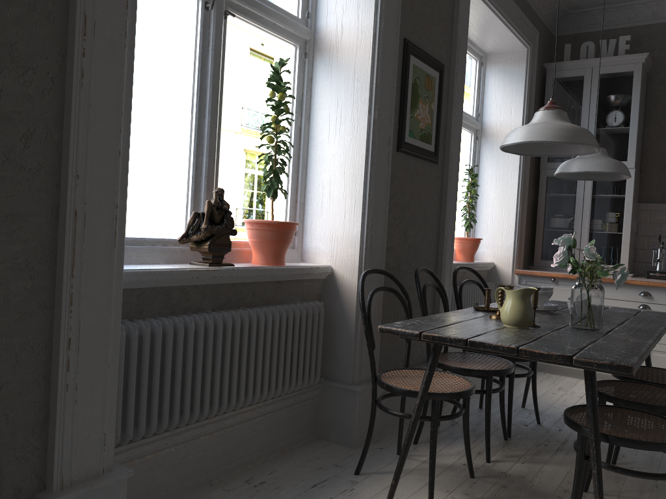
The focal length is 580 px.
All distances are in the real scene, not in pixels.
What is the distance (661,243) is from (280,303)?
369 centimetres

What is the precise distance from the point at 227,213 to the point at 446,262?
1.75 m

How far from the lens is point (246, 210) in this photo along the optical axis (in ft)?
25.7

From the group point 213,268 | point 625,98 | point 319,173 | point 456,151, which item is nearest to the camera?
point 213,268

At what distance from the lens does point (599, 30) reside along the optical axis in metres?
5.44

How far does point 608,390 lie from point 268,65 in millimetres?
6721

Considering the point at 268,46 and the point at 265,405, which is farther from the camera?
the point at 268,46

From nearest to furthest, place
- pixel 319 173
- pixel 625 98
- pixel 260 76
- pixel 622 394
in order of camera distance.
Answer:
pixel 622 394 < pixel 319 173 < pixel 625 98 < pixel 260 76

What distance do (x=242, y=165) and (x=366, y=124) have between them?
16.8 feet

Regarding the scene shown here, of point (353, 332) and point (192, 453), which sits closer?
point (192, 453)

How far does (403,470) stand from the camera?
8.72 ft

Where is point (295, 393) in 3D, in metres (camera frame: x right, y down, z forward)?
(-0.30, 0.70, 2.80)

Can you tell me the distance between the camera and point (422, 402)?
2256mm

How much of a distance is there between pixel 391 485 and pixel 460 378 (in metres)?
0.62

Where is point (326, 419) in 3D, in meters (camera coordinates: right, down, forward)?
(-0.16, 0.88, 2.97)

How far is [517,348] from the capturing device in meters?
1.95

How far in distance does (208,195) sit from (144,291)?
1.93 feet

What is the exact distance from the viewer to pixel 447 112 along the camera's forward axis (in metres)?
3.67

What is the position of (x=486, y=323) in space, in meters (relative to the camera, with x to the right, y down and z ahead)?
(0.54, 0.32, 2.44)

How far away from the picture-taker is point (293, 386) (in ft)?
8.85

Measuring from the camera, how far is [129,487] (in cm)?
207

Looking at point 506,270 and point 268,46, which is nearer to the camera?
point 506,270

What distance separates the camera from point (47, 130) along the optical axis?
5.05ft
